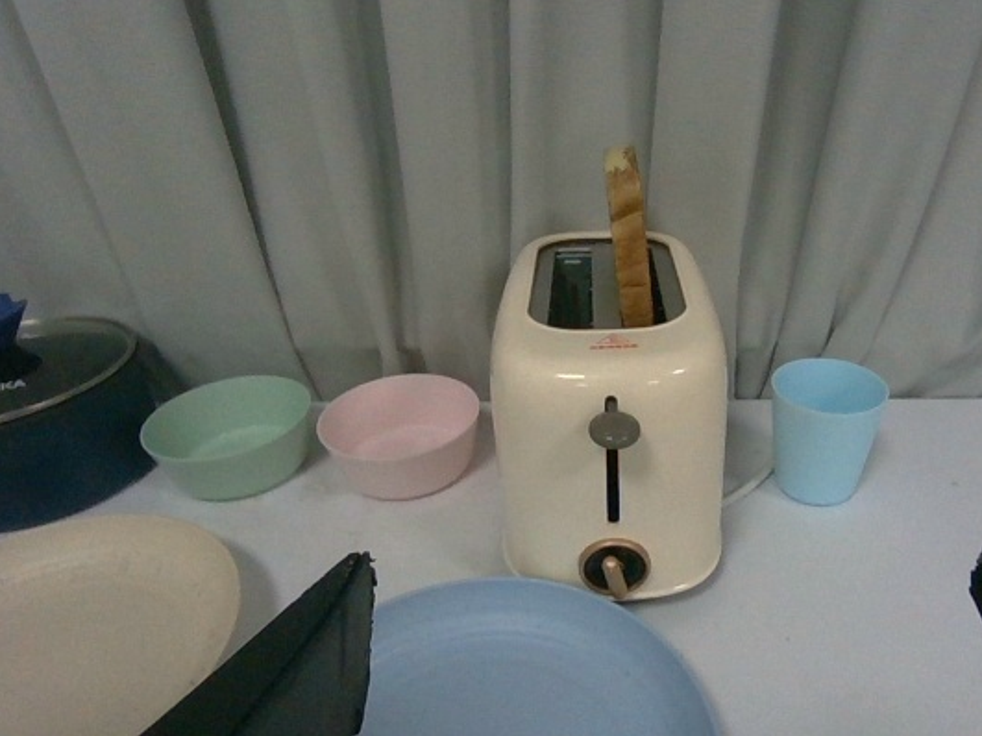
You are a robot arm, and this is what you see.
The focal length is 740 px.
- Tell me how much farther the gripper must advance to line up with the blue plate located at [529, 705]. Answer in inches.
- 6.5 in.
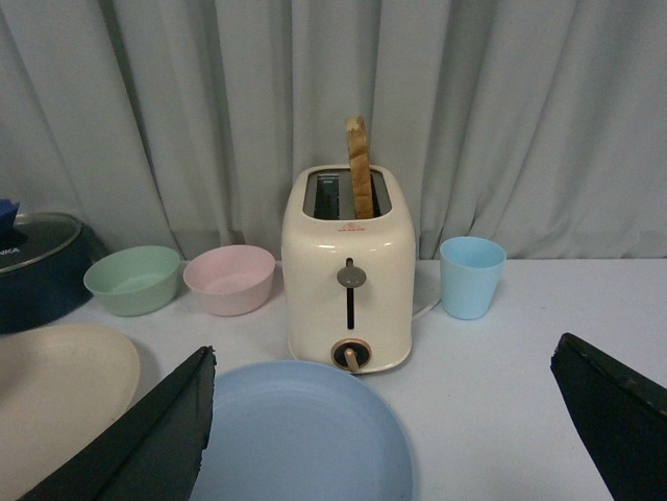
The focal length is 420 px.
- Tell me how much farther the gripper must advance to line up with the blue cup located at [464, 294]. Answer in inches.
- 12.6 in.
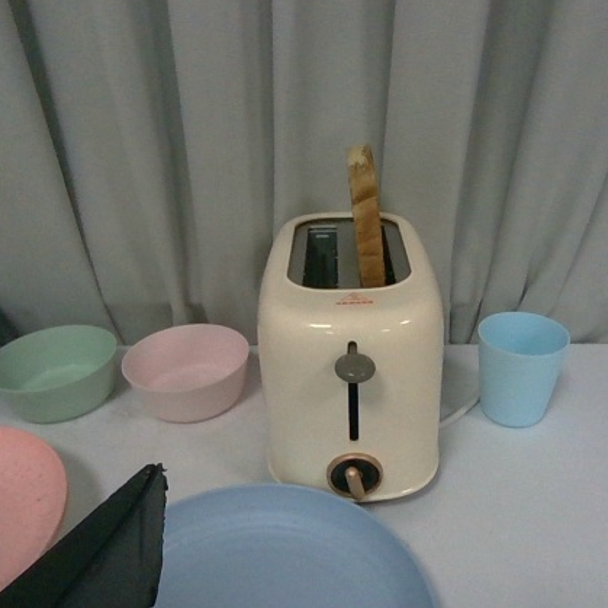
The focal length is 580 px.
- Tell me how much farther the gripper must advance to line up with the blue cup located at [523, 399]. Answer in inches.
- 12.6 in.
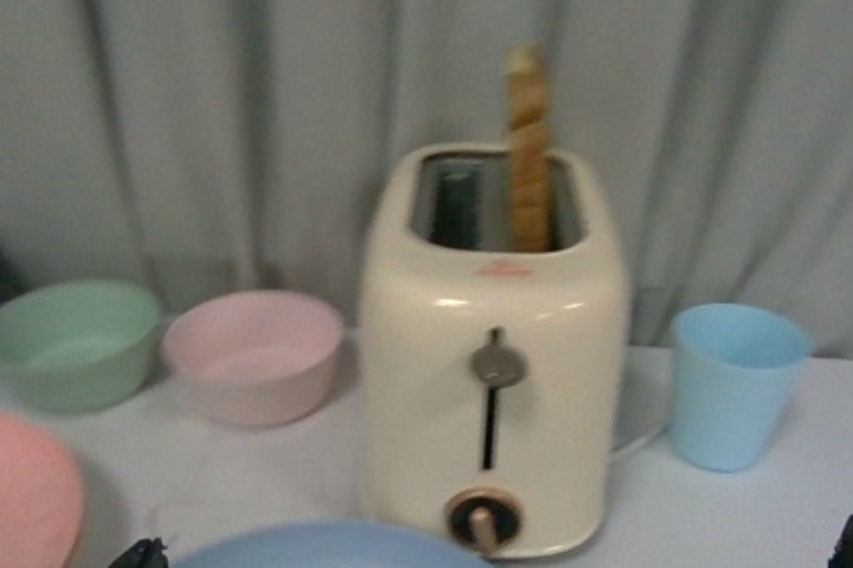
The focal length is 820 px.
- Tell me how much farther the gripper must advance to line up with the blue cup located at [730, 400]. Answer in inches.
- 12.3 in.
